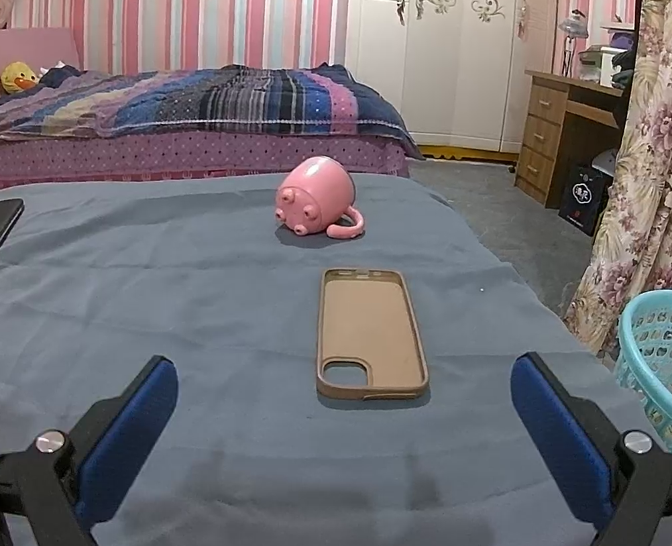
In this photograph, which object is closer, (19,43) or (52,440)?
(52,440)

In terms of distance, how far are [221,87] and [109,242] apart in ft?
3.630

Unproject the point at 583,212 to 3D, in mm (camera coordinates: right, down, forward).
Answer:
(1251, -282, 1777)

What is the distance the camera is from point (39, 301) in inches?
11.83

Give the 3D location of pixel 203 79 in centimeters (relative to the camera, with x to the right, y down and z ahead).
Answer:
(-67.8, -96.5, 182.5)

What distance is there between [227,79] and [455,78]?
60.82 inches

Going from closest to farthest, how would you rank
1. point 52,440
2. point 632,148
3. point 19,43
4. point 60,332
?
point 52,440 → point 60,332 → point 632,148 → point 19,43

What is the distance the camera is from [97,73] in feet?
8.292

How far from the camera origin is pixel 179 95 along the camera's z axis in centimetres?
125.5

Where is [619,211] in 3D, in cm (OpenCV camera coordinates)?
(65.4, -12.6, 76.8)

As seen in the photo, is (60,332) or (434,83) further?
(434,83)

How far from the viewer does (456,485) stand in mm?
198

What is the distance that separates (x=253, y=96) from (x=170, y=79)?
3.502 feet

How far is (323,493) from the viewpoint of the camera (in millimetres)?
194

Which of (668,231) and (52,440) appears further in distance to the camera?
(668,231)

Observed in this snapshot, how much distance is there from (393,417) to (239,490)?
103 millimetres

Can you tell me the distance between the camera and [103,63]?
2.625 m

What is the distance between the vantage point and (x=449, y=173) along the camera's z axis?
243.3 centimetres

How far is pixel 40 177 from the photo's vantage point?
1182mm

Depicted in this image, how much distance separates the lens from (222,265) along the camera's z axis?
379mm

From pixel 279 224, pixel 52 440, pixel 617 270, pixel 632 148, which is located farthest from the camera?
pixel 617 270

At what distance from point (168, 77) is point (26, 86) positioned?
3.118ft

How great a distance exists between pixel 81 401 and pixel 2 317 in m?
0.147
